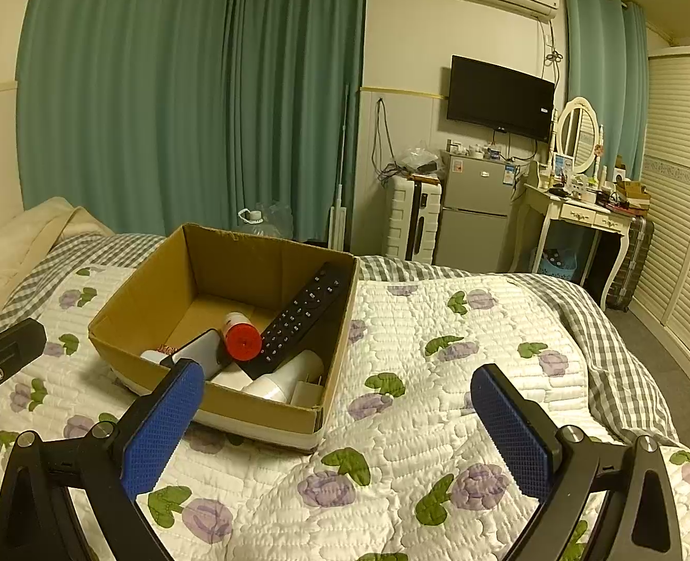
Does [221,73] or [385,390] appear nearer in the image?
[385,390]

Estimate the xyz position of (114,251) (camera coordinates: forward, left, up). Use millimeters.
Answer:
(482, 426, 50)

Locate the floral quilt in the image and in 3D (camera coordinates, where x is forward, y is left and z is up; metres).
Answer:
[417,388], at (0.299, -0.072, -0.107)

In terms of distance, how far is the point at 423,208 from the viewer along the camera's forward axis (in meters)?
1.62

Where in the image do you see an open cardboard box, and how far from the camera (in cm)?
[142,295], 28.3 cm

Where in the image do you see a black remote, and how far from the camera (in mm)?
[305, 310], 322 mm

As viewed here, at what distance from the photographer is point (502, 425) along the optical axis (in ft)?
0.26

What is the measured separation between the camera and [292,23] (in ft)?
5.26

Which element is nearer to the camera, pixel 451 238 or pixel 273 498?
pixel 273 498

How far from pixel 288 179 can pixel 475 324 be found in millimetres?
1949

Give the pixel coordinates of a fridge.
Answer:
(474, 211)

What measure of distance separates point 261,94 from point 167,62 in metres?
0.81

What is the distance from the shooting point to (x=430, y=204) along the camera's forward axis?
1607mm

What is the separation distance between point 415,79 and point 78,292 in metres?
2.01

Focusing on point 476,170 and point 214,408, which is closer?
point 214,408

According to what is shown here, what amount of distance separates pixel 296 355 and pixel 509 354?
0.24 m

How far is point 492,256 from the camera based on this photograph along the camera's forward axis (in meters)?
1.73

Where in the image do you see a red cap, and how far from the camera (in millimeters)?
(240, 334), 291 millimeters

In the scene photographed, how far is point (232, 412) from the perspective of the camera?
220 mm

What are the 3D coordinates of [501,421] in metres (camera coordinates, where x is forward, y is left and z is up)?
(0.080, -0.046, -0.042)

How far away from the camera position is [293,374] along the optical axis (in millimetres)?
299

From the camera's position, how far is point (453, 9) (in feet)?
4.62
